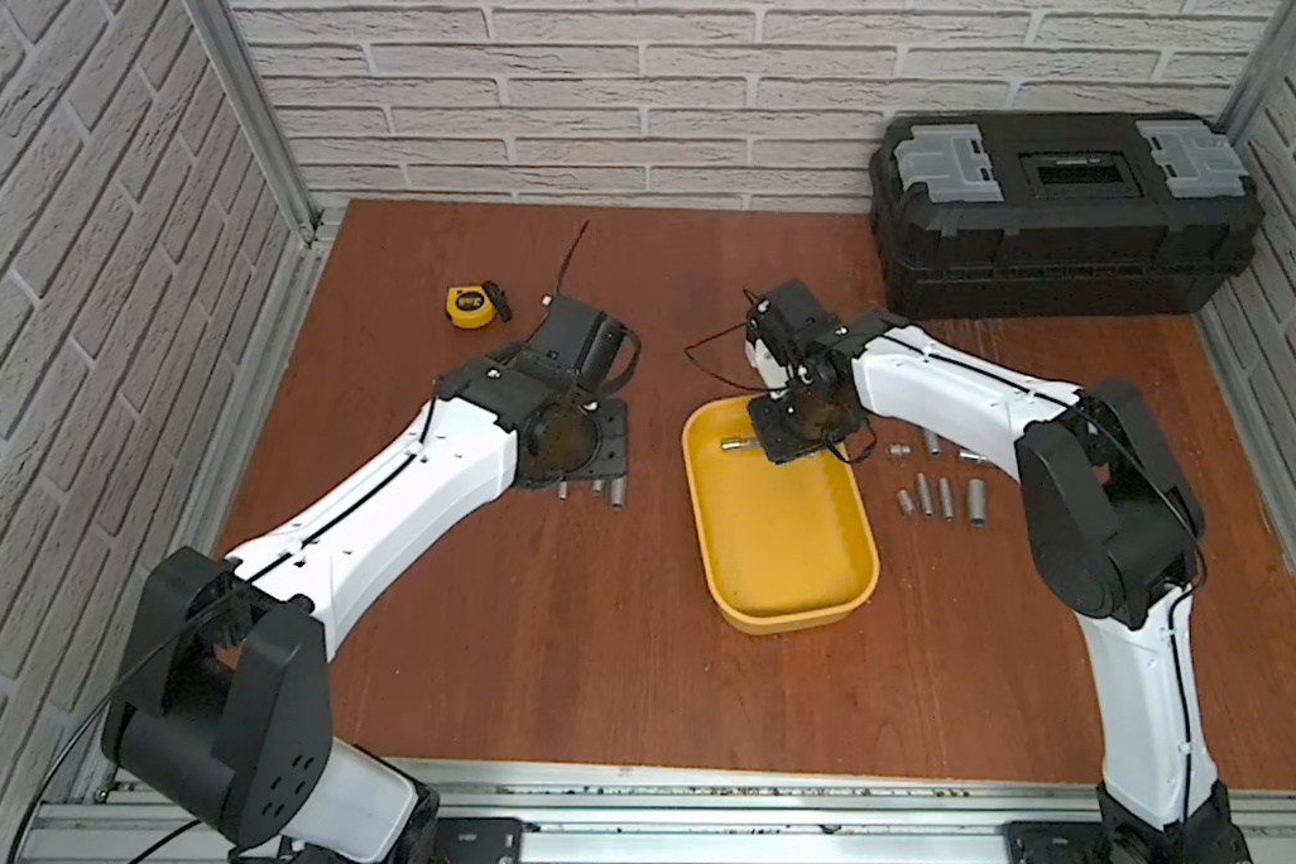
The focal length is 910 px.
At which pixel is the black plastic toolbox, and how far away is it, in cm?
(974, 214), 100.7 cm
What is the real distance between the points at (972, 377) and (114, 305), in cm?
77.6
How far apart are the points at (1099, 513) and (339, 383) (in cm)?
84.0
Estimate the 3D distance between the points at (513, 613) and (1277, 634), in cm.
74.6
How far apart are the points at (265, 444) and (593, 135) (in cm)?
53.2
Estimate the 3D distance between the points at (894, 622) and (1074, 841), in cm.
22.6
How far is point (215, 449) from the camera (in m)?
1.06
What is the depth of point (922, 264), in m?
1.03
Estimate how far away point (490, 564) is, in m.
0.93
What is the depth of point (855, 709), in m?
0.84
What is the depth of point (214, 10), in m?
1.00
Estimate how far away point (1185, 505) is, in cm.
57.7
